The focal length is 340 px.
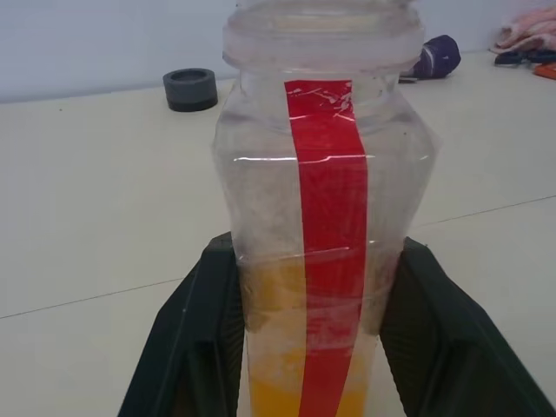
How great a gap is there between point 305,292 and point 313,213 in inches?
0.66

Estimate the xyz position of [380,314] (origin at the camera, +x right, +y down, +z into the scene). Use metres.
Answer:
(0.022, 0.023, 0.075)

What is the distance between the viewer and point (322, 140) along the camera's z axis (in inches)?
2.44

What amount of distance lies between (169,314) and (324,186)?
0.121ft

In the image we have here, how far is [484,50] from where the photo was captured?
0.616 metres

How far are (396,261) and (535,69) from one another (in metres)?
0.599

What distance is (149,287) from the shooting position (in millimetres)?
203

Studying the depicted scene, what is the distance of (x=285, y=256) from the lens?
2.61 inches

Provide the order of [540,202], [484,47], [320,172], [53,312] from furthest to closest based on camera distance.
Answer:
1. [484,47]
2. [540,202]
3. [53,312]
4. [320,172]

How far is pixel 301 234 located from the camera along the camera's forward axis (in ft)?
0.211

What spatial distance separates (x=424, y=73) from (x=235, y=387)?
20.11 inches

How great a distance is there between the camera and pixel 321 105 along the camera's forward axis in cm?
6.7

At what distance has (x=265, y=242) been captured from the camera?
6.7 cm

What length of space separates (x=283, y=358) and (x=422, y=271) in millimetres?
35

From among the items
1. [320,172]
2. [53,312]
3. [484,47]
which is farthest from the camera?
[484,47]

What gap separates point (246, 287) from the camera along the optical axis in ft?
0.234

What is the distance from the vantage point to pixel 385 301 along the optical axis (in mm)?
74

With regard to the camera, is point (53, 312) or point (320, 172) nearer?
point (320, 172)

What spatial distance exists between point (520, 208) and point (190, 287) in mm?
273

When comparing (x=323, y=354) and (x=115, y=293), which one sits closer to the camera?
(x=323, y=354)

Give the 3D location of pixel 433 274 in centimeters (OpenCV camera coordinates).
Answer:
(3.1, 1.3, 6.8)

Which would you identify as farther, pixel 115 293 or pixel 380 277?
pixel 115 293

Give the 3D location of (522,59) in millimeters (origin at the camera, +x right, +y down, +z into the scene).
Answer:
(382, -236, 534)
